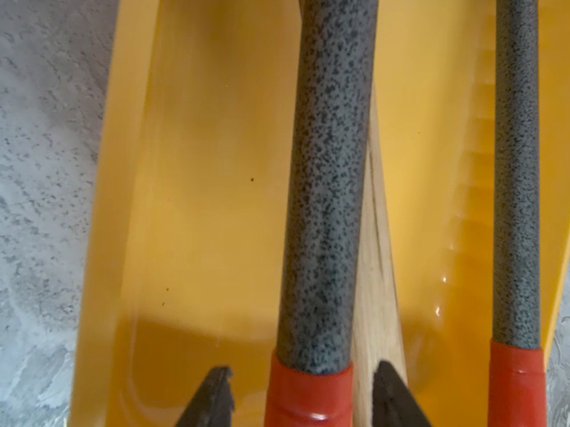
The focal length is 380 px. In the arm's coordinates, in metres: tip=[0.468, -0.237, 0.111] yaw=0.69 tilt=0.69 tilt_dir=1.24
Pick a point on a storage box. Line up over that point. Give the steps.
Storage box: pixel (214, 109)
Where the gripper would land: (283, 363)
Gap right in the image ≈ 0.015 m, after correcting for the viewing angle (in raw pixels, the point is left of the landing spot)
Gap up in the image ≈ 0.061 m
Image right, in the arm's axes = (cos(yaw), sin(yaw)) = (cos(0.69), sin(0.69)) = (0.771, 0.637)
Image up, in the arm's axes = (-sin(yaw), cos(yaw)) = (-0.637, 0.771)
Move = gap right × image right + gap up × image up = 0.015 × (0.771, 0.637) + 0.061 × (-0.637, 0.771) = (-0.027, 0.057) m
Target = tip + move = (0.468, -0.237) + (-0.027, 0.057) = (0.441, -0.180) m
Distance to move = √((-0.027)² + 0.057²) = 0.063 m
Lined up already (within 0.02 m)? 0.063 ≥ 0.02, so no
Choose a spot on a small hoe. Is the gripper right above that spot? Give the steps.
Small hoe: pixel (326, 109)
Where the gripper would land: (283, 363)
Gap right in the image ≈ 0.014 m
Gap up in the image ≈ 0.061 m
Image right, in the arm's axes = (cos(yaw), sin(yaw)) = (cos(0.69), sin(0.69)) = (0.771, 0.637)
Image up, in the arm's axes = (-sin(yaw), cos(yaw)) = (-0.637, 0.771)
Move = gap right × image right + gap up × image up = 0.014 × (0.771, 0.637) + 0.061 × (-0.637, 0.771) = (-0.028, 0.056) m
Target = tip + move = (0.468, -0.237) + (-0.028, 0.056) = (0.440, -0.181) m
Distance to move = √((-0.028)² + 0.056²) = 0.063 m
Lined up (within 0.02 m)? 0.063 ≥ 0.02, so no
